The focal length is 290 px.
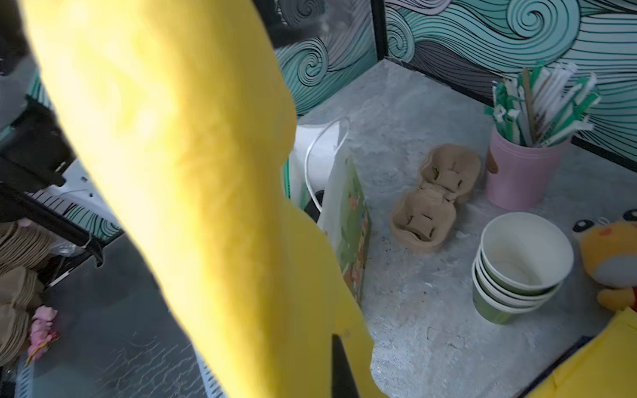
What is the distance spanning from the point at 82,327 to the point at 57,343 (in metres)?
0.058

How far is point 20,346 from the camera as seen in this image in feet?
2.133

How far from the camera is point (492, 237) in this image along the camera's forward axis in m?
0.356

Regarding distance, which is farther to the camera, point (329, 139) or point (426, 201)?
point (426, 201)

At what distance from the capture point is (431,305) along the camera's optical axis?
501 millimetres

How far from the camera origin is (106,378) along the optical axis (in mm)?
593

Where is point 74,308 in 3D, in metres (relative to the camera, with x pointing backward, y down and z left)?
(-0.712, 0.244, 0.584)

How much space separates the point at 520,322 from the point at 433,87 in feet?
1.916

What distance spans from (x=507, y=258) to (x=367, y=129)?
0.482 m

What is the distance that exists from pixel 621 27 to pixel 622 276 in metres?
0.380

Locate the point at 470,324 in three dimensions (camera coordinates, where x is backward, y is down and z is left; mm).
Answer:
(-470, 187, -242)

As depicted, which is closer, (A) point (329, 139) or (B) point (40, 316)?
(A) point (329, 139)

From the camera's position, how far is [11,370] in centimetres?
66.3

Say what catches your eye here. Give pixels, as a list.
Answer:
- yellow bag (173, 155)

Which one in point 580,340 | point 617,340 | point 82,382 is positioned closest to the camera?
point 617,340

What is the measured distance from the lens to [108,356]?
0.616 meters

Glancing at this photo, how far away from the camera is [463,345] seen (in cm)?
45.8

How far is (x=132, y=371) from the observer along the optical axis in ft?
1.915
